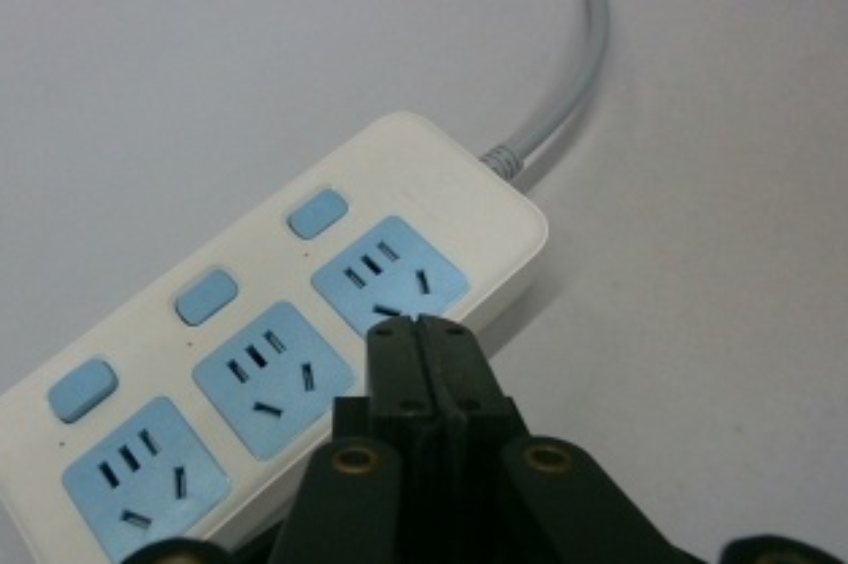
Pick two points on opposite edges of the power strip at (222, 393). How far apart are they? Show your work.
True size ≈ 16.6 cm
Edge pixels: (27, 539), (505, 182)
Apparent size = √((505 - 27)² + (539 - 182)²) = 597 px
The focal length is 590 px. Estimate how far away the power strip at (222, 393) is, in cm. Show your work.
Distance from the camera = focal length · true size / apparent size = 590 · 16.6 / 597 = 16.4 cm
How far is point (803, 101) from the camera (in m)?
0.23
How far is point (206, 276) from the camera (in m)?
0.17
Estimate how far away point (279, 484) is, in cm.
15.4
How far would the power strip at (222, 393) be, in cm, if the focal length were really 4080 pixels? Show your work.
Distance from the camera = focal length · true size / apparent size = 4080 · 16.6 / 597 = 113.4 cm
